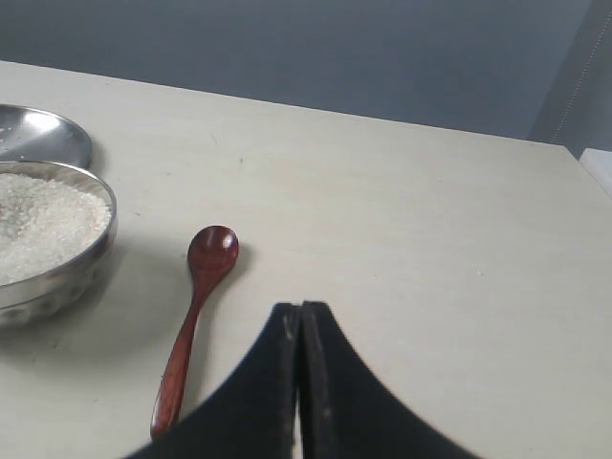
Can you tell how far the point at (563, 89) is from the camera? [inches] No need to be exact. About 32 inches
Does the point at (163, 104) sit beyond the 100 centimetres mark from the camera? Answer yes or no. No
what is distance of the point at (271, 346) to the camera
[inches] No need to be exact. About 4 inches
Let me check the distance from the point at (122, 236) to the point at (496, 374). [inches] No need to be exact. About 12 inches
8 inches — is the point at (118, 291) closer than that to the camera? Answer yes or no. No
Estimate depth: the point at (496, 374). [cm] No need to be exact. About 33 centimetres
